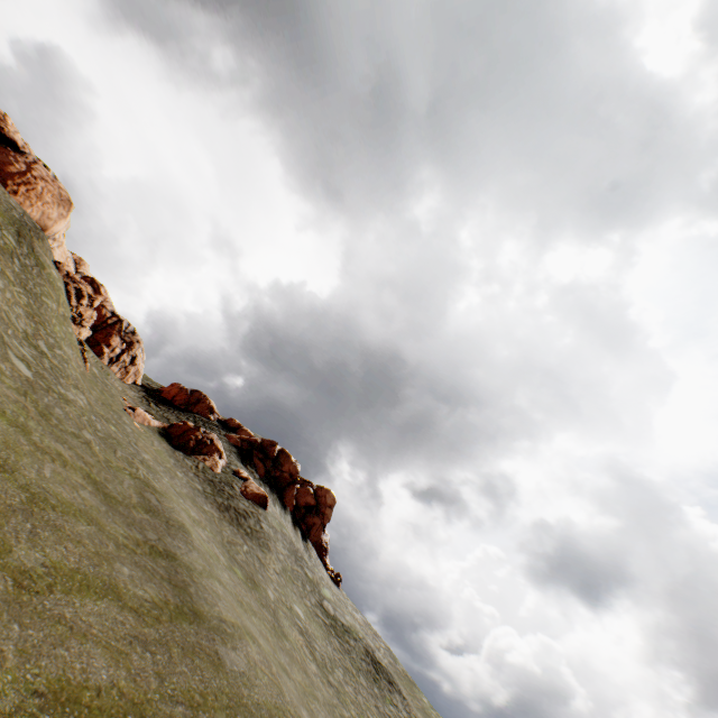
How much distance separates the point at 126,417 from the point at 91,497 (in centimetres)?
1654

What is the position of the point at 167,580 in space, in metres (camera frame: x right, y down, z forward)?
(-6.24, 7.23, 11.72)

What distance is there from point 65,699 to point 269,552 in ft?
72.4

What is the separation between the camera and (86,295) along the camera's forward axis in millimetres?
31828

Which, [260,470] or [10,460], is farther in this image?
[260,470]

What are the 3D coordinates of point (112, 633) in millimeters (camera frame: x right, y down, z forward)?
(-5546, 6178, 8086)

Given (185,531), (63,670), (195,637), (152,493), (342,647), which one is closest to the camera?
(63,670)

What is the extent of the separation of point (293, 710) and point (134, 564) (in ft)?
21.6

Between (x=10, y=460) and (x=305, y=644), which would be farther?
(x=305, y=644)

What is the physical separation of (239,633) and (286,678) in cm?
303

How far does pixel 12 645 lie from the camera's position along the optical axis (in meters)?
6.12

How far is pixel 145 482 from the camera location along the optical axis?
710 inches

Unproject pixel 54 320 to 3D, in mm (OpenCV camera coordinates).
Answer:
(-20336, -2584, 23969)

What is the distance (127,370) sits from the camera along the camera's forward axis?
3984cm

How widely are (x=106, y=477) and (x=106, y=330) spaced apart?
28.4 metres

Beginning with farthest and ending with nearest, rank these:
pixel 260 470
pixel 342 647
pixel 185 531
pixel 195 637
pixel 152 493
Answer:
pixel 260 470 → pixel 342 647 → pixel 152 493 → pixel 185 531 → pixel 195 637

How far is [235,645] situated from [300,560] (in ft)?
70.2

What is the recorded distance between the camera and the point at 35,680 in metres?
5.95

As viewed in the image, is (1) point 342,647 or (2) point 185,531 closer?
(2) point 185,531

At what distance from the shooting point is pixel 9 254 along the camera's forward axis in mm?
22141

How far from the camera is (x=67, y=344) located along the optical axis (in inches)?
958

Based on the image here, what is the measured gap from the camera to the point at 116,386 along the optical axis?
112 feet

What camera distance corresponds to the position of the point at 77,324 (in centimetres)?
2858
